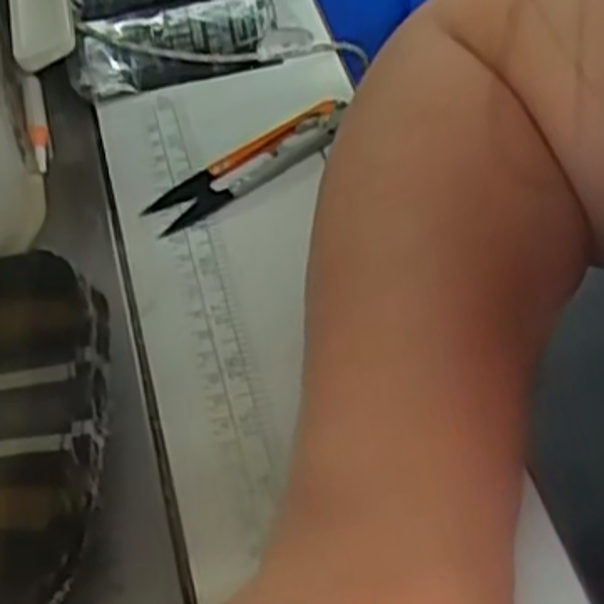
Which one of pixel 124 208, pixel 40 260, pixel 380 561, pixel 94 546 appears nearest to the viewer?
pixel 380 561

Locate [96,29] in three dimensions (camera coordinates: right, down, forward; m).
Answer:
(-0.090, -0.119, 0.422)

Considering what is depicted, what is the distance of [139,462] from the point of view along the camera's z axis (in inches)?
12.91

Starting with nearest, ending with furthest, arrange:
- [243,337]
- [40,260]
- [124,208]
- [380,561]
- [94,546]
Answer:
[380,561] → [94,546] → [40,260] → [243,337] → [124,208]

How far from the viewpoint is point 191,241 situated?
39.1 centimetres

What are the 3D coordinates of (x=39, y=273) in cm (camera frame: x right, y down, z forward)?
(-9.0, -1.0, 32.9)

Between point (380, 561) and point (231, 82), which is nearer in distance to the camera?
point (380, 561)

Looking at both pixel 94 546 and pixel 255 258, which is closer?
pixel 94 546

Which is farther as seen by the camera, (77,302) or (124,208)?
(124,208)

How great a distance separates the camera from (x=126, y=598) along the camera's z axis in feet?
0.962

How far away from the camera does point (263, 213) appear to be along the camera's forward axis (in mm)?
404

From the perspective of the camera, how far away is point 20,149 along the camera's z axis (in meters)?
0.389

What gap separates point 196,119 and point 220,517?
0.191m

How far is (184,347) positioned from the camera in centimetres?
36.2

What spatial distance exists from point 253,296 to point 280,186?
5.9 cm

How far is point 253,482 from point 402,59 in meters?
0.157

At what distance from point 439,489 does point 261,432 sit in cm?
10.4

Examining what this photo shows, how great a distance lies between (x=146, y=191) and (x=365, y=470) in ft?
0.641

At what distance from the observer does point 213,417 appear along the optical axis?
34.2 cm

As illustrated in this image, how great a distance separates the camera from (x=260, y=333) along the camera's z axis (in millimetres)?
364

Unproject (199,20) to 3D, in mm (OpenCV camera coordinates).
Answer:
(-46, -126, 438)

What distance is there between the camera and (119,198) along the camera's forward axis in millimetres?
405

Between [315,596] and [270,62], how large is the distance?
0.283 meters
